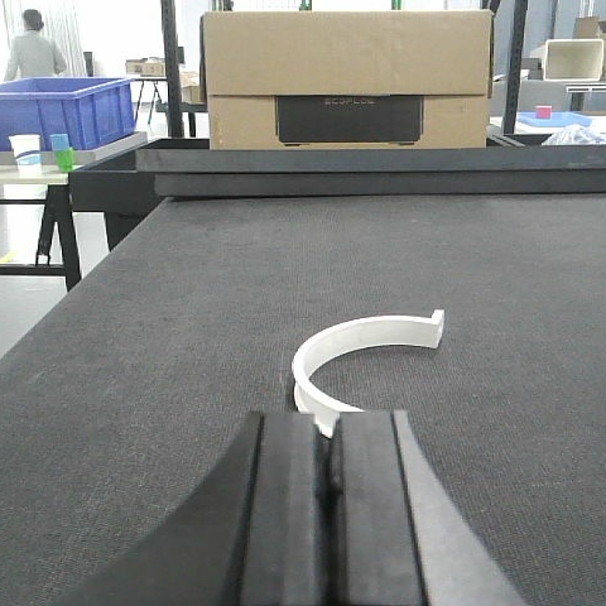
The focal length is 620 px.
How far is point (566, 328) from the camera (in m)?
0.550
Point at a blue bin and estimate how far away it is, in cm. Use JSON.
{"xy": [83, 107], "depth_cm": 163.9}
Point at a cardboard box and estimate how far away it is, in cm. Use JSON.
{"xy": [311, 81], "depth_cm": 101.8}
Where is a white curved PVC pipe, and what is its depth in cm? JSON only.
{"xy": [378, 331], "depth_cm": 51.4}
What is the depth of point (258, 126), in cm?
103.9
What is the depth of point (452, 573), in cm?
7.3
